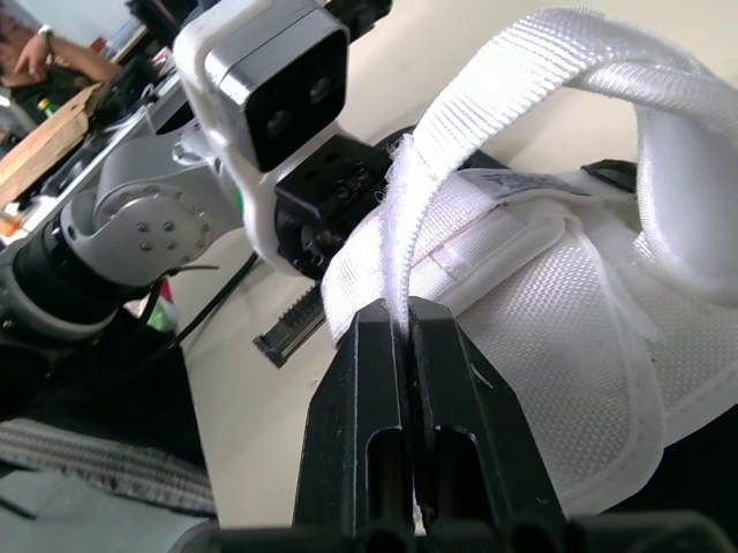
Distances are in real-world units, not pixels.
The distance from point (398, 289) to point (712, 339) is 0.08 metres.
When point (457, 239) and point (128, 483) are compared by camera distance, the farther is point (128, 483).
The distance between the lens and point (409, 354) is 0.08 metres.
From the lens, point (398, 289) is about 0.09 metres away.
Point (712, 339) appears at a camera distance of 0.11 metres.
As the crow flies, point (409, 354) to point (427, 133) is 0.04 metres.
